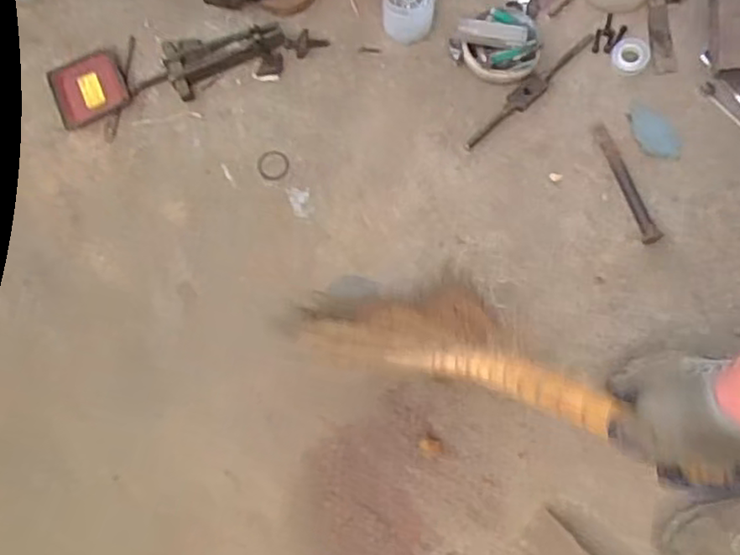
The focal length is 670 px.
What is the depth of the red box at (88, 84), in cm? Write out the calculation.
Endpoints: (55, 102), (124, 76)
Physical span ≈ 12.2 cm
Span in the image = √((124 - 55)² + (102 - 76)²) = 74 px
Distance from the camera = focal length × physical span / span in the image = 670 × 12.2 / 74 = 110.5 cm
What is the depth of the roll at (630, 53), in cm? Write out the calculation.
Endpoints: (610, 55), (650, 55)
Physical span ≈ 6.8 cm
Span in the image = 650 - 610 = 40 px
Distance from the camera = focal length × physical span / span in the image = 670 × 6.8 / 40 = 113.9 cm
